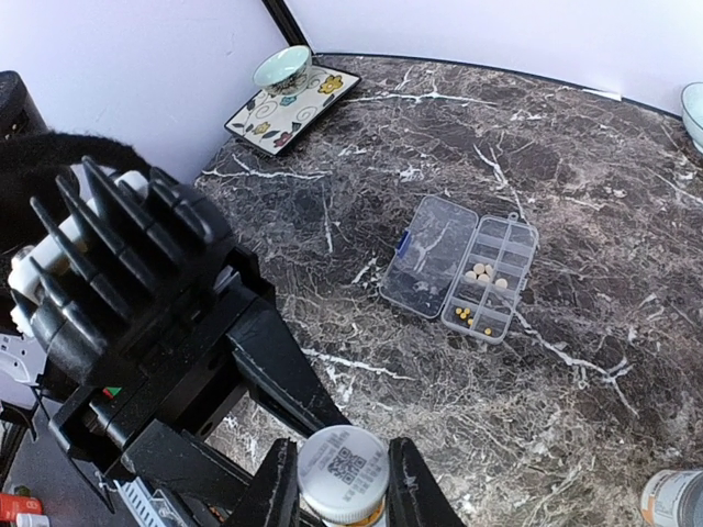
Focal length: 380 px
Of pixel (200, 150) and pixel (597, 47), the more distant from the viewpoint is pixel (200, 150).
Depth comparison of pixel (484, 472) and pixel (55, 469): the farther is pixel (55, 469).
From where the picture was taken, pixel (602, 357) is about 28.1 centimeters away.
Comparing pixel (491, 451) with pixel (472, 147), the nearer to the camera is pixel (491, 451).
